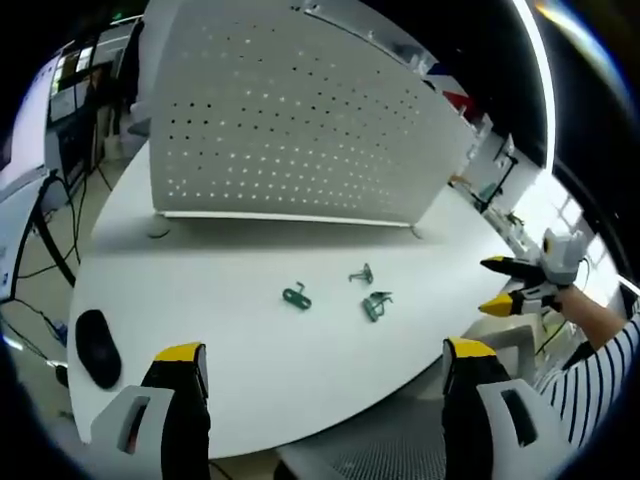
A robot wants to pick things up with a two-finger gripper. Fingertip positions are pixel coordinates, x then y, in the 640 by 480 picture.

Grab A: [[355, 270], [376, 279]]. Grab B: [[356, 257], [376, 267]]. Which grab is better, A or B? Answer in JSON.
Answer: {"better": "A", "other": "misses"}

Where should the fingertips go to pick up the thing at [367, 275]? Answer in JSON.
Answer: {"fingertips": [[358, 263], [373, 288]]}

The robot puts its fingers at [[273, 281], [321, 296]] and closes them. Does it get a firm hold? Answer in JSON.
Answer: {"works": false, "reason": "misses"}

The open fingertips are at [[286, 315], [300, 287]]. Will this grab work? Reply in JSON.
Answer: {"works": true}

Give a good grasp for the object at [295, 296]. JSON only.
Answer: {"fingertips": [[270, 294], [320, 308]]}

